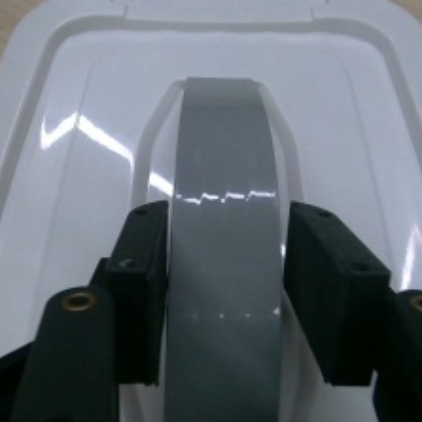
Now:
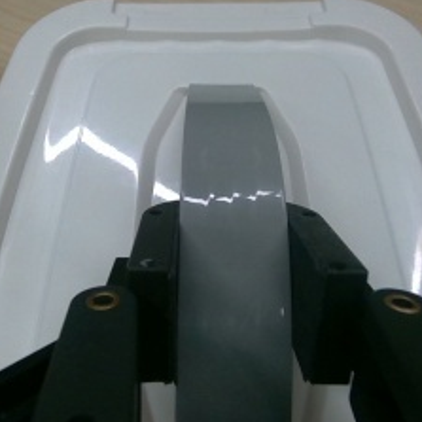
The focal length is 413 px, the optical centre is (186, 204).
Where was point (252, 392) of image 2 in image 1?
moved
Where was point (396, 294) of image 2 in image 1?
on the gripper
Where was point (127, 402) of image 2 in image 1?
on the gripper
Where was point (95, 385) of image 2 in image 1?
on the gripper
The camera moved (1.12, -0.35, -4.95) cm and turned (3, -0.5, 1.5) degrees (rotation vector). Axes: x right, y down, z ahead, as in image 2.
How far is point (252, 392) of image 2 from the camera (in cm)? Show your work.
In image 1: it moved, so can't triangulate
Depth by eye ~ 8.1 cm
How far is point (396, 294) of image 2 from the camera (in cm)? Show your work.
In image 1: it moves with the camera, so can't triangulate
Depth by eye ~ 7.1 cm
